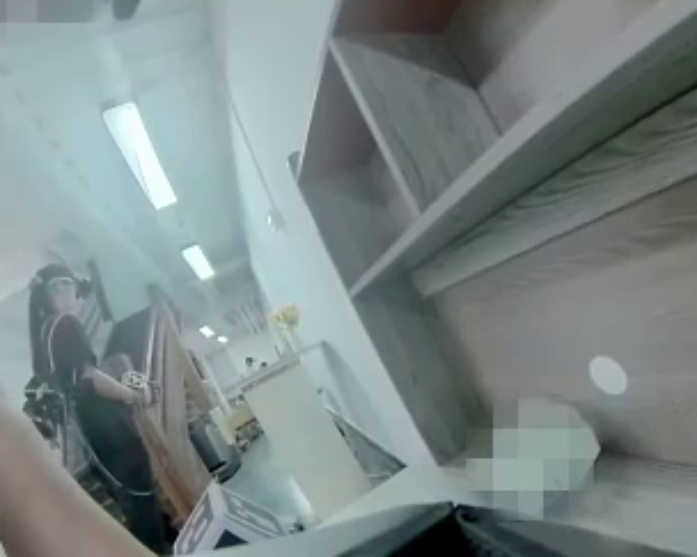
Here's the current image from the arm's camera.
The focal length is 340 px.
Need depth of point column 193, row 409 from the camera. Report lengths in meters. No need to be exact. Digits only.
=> 3.24
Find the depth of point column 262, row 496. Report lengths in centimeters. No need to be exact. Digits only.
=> 242
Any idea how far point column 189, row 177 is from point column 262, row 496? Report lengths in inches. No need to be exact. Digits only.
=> 102
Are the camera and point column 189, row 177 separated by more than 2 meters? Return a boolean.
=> True
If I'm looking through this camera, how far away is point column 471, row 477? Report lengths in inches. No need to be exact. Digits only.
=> 18
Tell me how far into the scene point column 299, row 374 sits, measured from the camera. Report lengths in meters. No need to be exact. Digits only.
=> 1.51
